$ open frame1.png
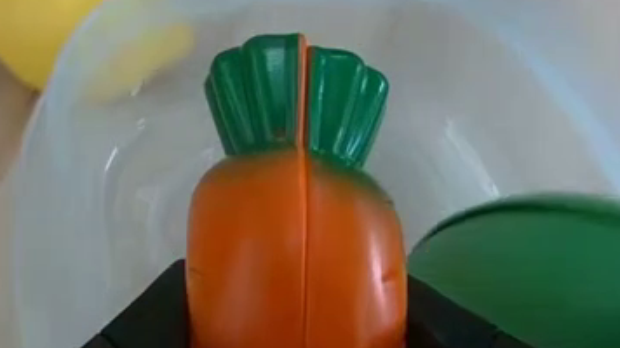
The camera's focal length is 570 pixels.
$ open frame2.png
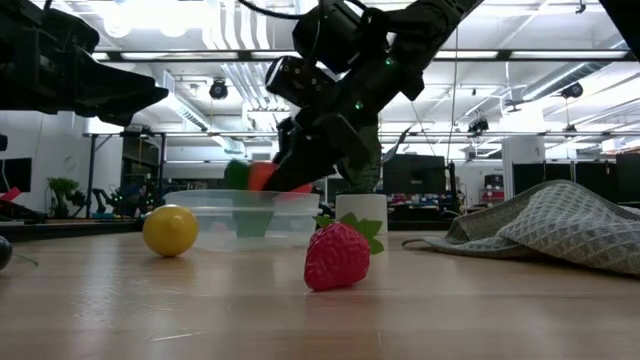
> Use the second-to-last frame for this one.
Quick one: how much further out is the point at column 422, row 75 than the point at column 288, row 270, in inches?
~6 inches
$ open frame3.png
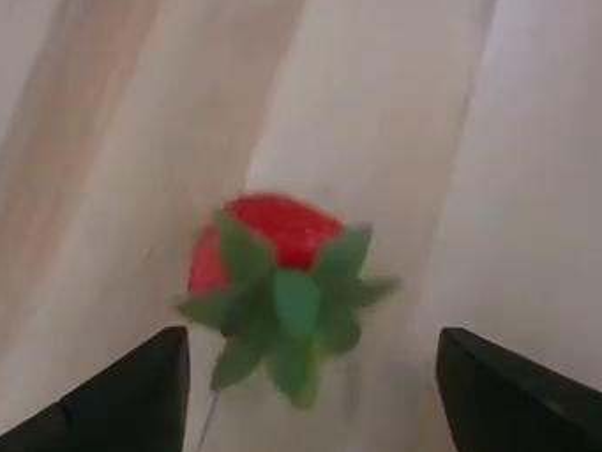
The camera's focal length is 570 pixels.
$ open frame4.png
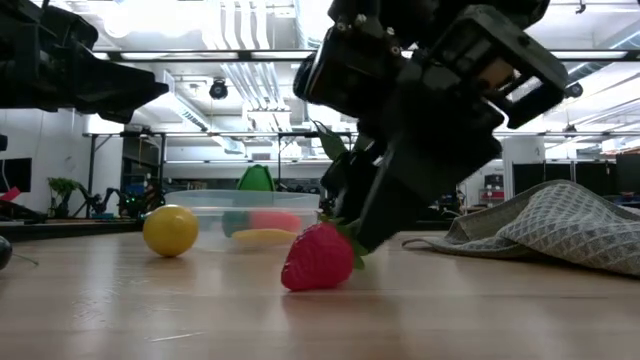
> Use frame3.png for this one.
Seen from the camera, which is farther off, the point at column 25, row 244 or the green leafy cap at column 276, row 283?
the point at column 25, row 244
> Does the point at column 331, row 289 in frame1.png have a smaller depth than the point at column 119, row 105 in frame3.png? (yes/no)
yes
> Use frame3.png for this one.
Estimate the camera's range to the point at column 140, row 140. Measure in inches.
~6 inches
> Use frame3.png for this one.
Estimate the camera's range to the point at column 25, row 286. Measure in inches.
~6 inches
